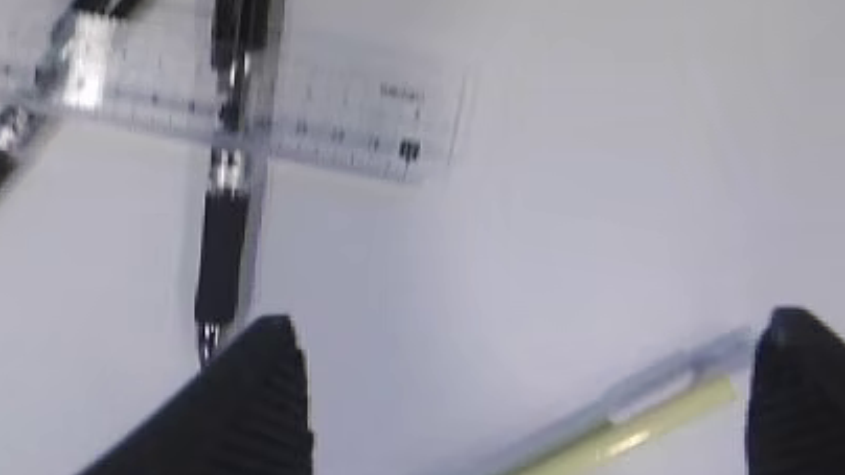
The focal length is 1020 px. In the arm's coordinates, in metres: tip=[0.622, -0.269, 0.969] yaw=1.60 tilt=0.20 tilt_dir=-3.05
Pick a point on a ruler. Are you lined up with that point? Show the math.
Ruler: pixel (344, 114)
Going straight down, the gripper lands at: (519, 78)
Error right in the image ≈ -0.048 m
Error up in the image ≈ -0.008 m
Image right, in the arm's axes = (cos(yaw), sin(yaw)) = (cos(1.60), sin(1.60)) = (-0.029, 1.000)
Image up, in the arm's axes = (-sin(yaw), cos(yaw)) = (-1.000, -0.029)
Move = error right * image right + error up * image up = -0.048 * (-0.029, 1.000) + (-0.008) * (-1.000, -0.029) = (0.009, -0.048) m
Target = tip + move = (0.622, -0.269) + (0.009, -0.048) = (0.631, -0.317) m
Length of the move = sqrt(0.009^2 + (-0.048)^2) = 0.049 m
Lined up (within 0.02 m)? 0.049 >= 0.02, so no
